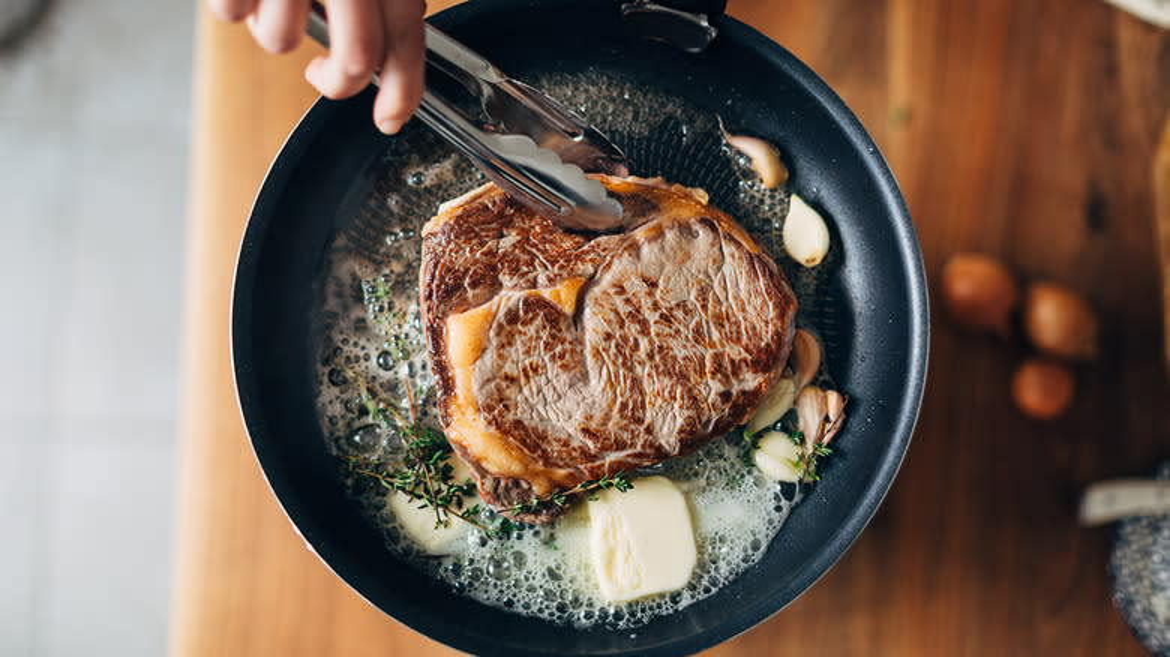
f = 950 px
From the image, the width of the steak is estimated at 14.8 cm.
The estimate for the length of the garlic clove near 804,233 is 3.3 cm.
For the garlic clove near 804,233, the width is 2.0 cm.
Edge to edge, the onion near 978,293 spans 4.3 cm.
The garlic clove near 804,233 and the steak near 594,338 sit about 11.1 cm from each other.
